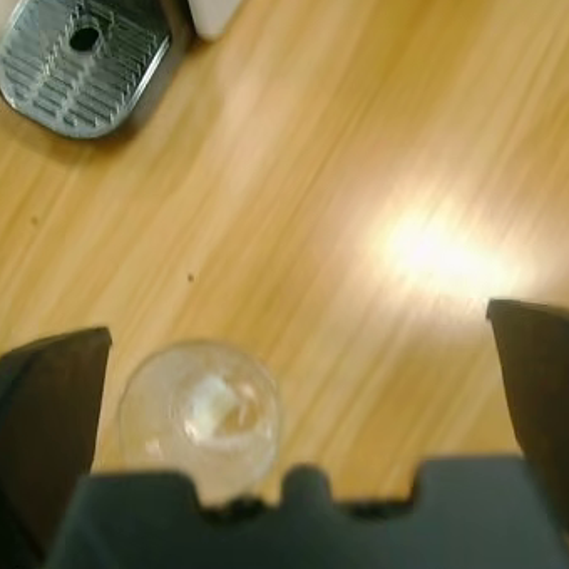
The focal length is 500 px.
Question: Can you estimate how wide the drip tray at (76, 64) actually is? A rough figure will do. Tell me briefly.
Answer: That'd be about 8 cm.

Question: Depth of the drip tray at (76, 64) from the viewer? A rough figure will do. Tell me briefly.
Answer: The camera is 27 cm from the drip tray at (76, 64).

